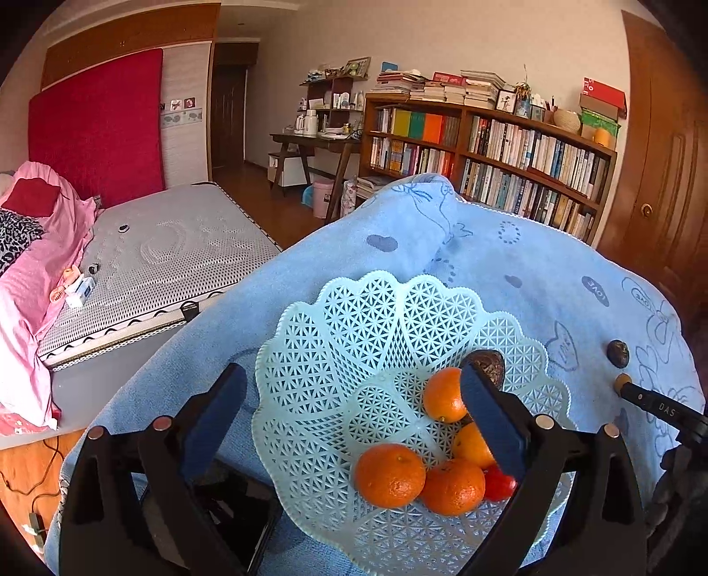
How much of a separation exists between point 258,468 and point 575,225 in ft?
4.609

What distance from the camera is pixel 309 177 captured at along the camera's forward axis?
292.0 centimetres

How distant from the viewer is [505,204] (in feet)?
3.976

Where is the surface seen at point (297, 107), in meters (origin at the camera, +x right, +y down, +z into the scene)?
(-0.682, -2.307, 2.835)

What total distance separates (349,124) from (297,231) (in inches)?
44.06

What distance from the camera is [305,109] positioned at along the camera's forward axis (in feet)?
7.674

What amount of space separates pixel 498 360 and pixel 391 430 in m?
0.099

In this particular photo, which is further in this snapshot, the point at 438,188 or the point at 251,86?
the point at 251,86

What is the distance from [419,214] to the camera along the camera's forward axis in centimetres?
34.5

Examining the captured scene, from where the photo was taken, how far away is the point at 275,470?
0.309 feet

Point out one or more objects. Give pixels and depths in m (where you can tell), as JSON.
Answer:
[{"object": "pale blue lattice basket", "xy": [336, 337], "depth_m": 0.196}, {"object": "small yellow fruit", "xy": [623, 381]}, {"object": "dark brown fruit", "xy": [489, 366]}, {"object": "bookshelf", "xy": [487, 155], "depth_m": 1.197}, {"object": "towel", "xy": [509, 266], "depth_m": 0.370}, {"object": "red fruit", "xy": [500, 483], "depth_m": 0.111}]

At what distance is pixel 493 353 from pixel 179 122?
3.699 m

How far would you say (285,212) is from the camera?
2499mm

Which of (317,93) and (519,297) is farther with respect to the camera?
(317,93)

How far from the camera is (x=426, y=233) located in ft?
1.070

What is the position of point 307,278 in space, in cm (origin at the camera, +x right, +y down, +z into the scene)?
(-3.7, -1.0, 22.9)

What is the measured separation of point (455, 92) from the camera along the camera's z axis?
111.1 cm

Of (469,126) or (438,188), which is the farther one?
(469,126)
